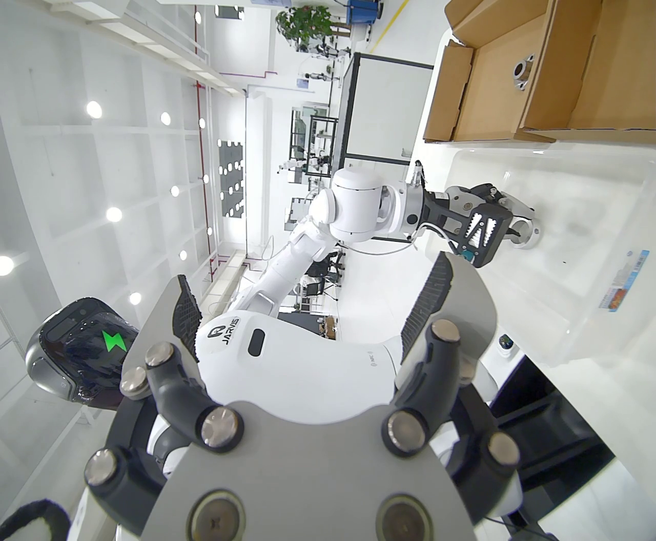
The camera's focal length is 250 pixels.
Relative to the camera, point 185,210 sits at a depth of five hundred sixty-seven centimetres.
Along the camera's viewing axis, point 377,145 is one hundred centimetres out.
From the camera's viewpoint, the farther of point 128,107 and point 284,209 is point 284,209.
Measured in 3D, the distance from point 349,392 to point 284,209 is six hundred forty-one centimetres.
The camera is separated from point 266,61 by five hundred forty-five centimetres.
